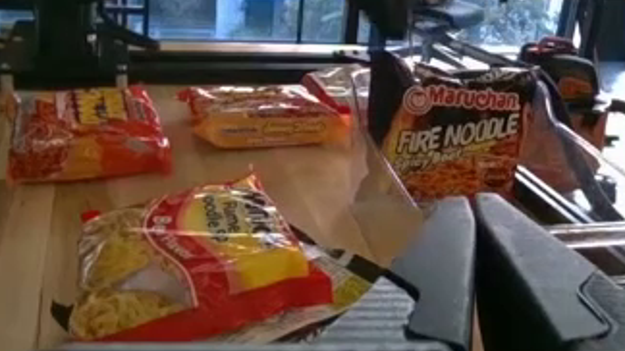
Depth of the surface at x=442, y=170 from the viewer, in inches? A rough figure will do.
The surface at x=442, y=170 sits about 19in away.

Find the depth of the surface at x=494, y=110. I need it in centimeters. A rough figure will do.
Close to 49cm.

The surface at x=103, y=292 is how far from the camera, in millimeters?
The camera is 309mm from the surface at x=103, y=292.

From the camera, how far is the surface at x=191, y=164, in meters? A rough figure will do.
0.56m or so.

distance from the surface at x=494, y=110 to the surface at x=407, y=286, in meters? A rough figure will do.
Close to 0.44m.

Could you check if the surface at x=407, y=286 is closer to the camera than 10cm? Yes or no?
Yes.

